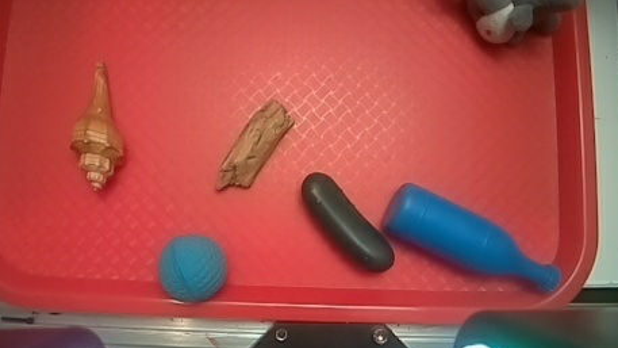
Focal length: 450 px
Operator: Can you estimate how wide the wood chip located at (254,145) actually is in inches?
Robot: 1.0 in or so.
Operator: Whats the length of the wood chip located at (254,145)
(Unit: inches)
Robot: Probably 2.7 in.
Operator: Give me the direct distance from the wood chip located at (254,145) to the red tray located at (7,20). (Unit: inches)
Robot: 8.2 in or so.
